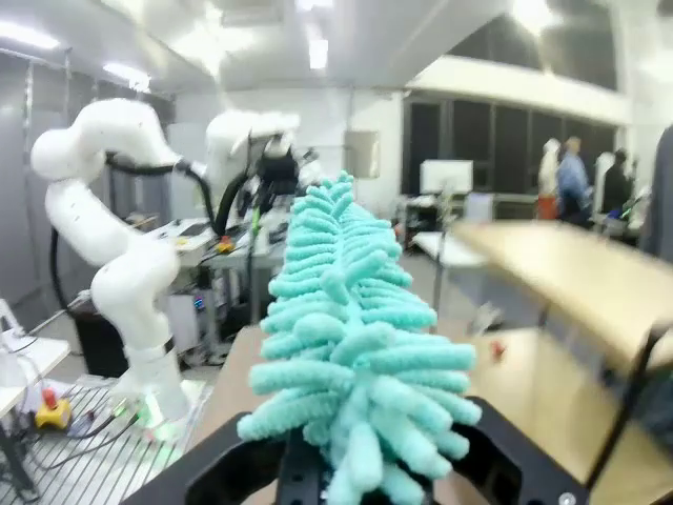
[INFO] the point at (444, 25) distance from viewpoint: 283 centimetres.
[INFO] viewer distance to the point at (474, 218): 527 centimetres.
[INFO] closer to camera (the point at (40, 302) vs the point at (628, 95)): The point at (40, 302).
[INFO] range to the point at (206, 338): 238 centimetres.
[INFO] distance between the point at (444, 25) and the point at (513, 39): 328 centimetres.
